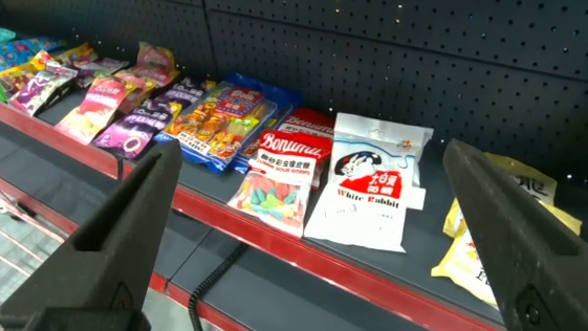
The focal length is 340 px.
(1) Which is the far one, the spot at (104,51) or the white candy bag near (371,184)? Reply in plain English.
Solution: The spot at (104,51) is deeper.
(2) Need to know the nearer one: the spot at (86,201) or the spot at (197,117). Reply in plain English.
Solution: The spot at (197,117) is nearer the lens.
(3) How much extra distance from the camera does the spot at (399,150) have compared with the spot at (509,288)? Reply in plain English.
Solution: About 451 millimeters further away.
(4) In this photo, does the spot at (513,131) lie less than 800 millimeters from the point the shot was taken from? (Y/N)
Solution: Y
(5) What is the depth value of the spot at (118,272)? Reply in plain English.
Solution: It's roughly 79 millimeters from the lens.
